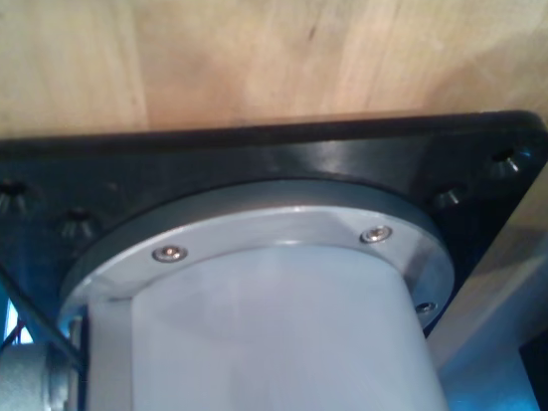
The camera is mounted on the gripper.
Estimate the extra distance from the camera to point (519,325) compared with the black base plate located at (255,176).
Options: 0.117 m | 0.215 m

0.117 m

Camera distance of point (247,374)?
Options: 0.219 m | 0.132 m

0.132 m

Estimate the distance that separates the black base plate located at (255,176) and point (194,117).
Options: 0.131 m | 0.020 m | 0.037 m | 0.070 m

0.020 m

